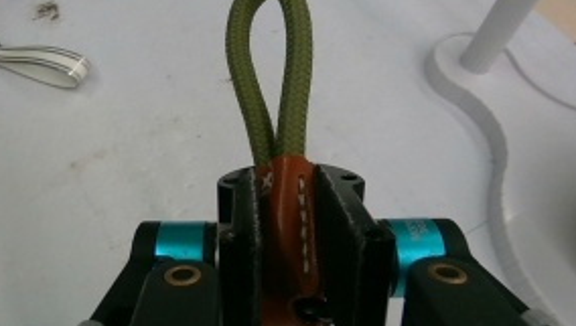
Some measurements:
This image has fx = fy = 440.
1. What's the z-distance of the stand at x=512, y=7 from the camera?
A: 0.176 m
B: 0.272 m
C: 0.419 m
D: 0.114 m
B
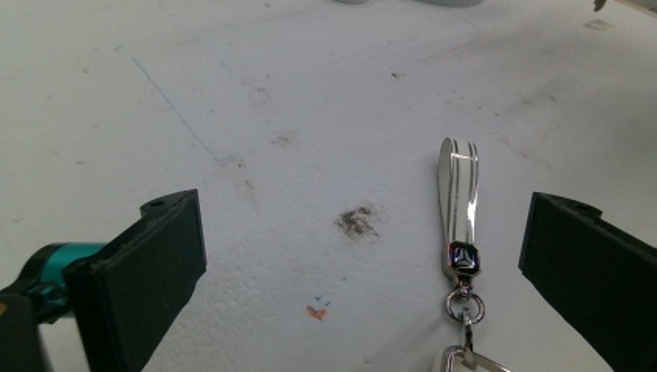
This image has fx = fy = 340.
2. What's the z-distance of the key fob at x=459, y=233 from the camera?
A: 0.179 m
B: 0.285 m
A
